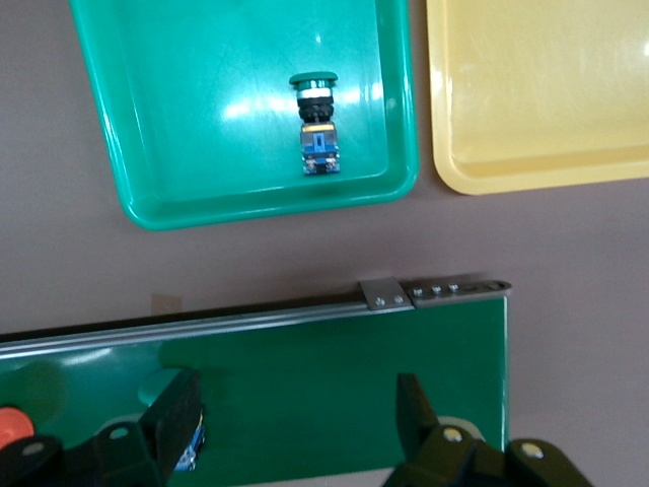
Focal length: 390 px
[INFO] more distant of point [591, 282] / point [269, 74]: point [591, 282]
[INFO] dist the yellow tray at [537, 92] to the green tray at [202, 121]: 0.288 m
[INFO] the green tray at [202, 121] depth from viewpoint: 0.335 m
